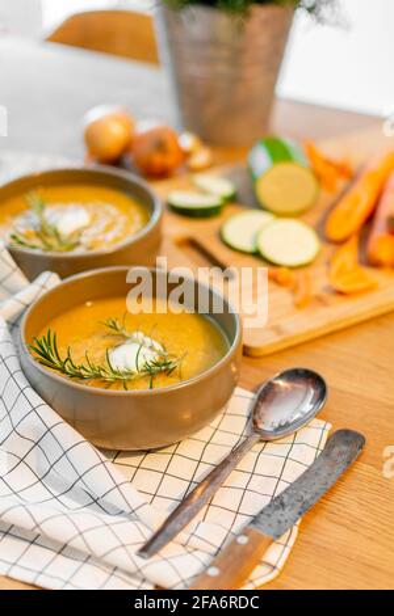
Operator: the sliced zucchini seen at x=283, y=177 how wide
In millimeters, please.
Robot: About 54 mm.
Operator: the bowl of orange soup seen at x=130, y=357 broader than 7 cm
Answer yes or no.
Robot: Yes.
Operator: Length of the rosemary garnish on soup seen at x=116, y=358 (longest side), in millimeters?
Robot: About 99 mm.
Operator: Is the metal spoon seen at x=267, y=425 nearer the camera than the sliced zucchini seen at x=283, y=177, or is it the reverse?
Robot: The metal spoon.
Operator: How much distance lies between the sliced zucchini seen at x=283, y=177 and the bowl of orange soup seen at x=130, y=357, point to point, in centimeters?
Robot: About 33.8 cm.
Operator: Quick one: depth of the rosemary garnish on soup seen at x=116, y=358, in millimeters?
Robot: About 846 mm.
